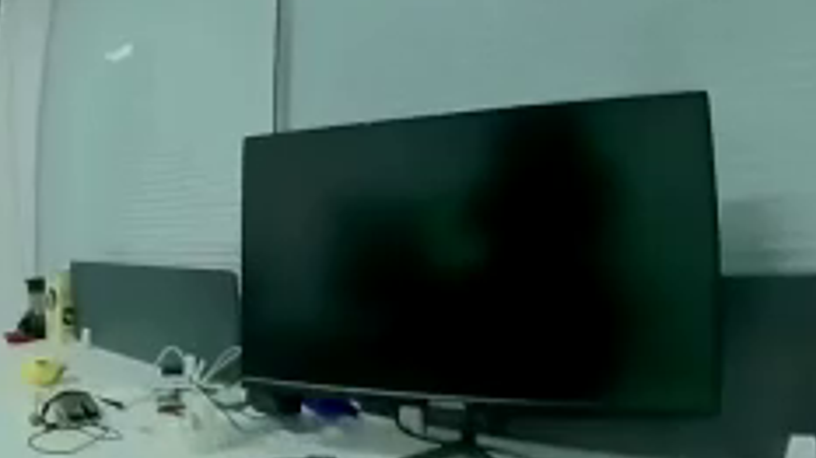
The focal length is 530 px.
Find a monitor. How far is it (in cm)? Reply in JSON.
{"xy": [509, 253], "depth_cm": 59.1}
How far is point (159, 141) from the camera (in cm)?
123.7
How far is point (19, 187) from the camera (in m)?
1.77
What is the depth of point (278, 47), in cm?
102.2
